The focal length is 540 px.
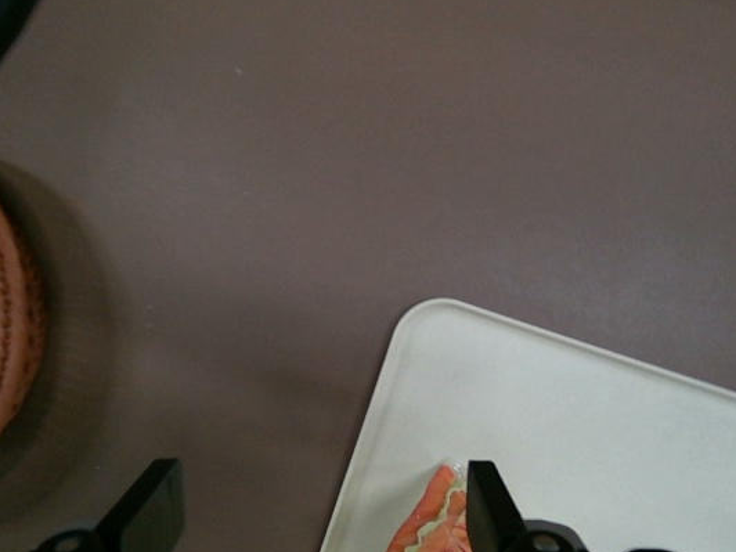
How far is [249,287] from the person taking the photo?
15.15 inches

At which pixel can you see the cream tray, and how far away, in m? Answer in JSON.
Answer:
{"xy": [616, 433], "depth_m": 0.340}

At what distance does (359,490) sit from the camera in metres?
0.361

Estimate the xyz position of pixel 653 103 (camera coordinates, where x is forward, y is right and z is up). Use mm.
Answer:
(353, 186, 113)

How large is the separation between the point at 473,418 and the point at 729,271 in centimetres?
18.8

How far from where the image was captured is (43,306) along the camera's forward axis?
15.43 inches

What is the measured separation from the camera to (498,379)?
0.353 meters

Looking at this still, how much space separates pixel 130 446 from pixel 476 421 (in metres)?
0.252

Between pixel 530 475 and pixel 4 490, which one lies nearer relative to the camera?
pixel 530 475

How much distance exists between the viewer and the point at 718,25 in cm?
35.0

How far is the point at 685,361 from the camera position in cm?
33.9

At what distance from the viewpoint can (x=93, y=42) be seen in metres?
0.414

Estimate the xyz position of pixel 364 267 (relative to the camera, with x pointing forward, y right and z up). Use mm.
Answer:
(374, -2, 5)

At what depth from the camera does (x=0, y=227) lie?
35.1 cm

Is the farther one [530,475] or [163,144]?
[163,144]

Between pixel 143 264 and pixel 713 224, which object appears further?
pixel 143 264

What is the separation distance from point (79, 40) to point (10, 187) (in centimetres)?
12.4

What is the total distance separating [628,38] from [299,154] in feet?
0.764
